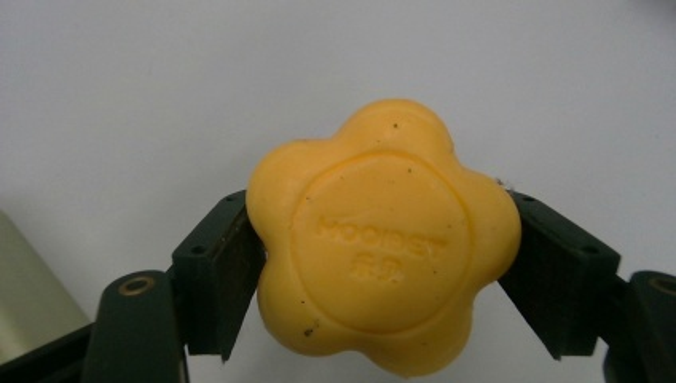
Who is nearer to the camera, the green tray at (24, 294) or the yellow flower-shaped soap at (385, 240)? The yellow flower-shaped soap
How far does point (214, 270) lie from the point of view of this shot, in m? About 0.065 m
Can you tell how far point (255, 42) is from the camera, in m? About 0.182 m
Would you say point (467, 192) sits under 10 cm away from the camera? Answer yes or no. Yes
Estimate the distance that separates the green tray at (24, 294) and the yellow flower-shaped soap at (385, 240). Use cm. About 14.6 cm
